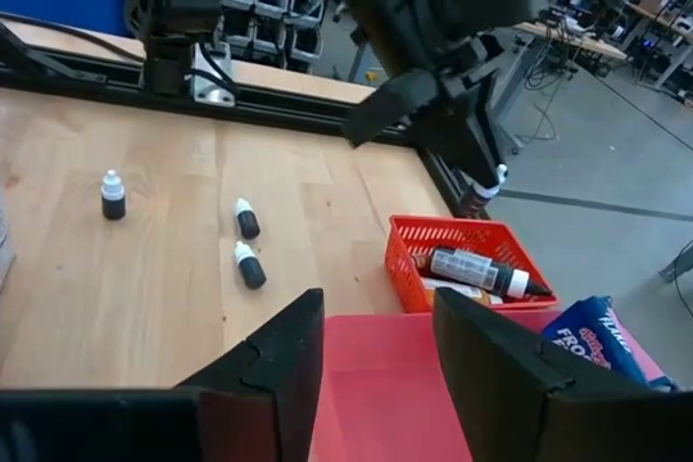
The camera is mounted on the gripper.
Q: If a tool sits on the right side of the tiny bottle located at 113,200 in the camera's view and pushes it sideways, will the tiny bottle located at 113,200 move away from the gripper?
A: yes
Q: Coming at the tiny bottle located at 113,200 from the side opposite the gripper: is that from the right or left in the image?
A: left
